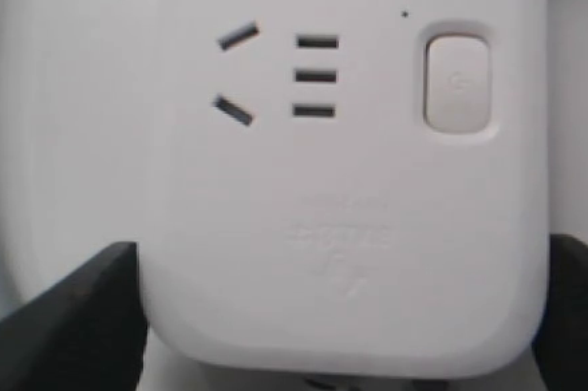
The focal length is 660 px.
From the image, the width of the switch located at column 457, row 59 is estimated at 0.011 m.
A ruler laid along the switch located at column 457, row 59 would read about 0.017 m.
